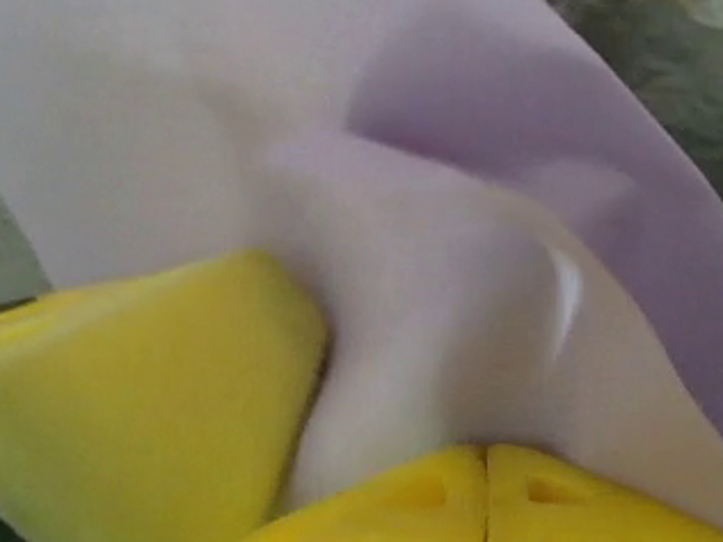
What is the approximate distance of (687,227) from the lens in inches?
3.01

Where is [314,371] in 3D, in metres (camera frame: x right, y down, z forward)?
(-0.005, 0.011, 0.105)

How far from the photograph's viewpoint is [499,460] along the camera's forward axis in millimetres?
88

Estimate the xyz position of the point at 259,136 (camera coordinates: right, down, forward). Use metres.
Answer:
(-0.013, -0.017, 0.114)

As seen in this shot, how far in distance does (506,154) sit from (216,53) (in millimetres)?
46

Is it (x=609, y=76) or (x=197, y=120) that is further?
(x=197, y=120)

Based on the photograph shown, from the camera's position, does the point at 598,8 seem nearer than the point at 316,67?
Yes

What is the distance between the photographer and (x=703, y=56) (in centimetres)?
7.3

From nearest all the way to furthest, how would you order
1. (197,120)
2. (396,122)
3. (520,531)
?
(520,531)
(396,122)
(197,120)

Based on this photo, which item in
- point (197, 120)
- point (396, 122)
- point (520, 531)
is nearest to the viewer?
point (520, 531)

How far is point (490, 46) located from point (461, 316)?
28 millimetres

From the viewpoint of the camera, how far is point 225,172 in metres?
0.12

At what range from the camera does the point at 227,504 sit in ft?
0.30

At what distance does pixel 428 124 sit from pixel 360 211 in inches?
0.53

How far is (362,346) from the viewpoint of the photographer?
4.10 inches

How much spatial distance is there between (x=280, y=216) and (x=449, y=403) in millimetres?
33

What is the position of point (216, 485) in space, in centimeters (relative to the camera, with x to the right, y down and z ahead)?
(-1.4, 2.0, 9.2)

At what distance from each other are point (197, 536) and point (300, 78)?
0.05 meters

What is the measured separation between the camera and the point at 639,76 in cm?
7.8

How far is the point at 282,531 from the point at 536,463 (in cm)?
2.5

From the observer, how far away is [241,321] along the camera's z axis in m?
0.10

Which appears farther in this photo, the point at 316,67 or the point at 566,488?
the point at 316,67

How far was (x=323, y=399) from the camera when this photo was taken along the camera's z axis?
106 millimetres
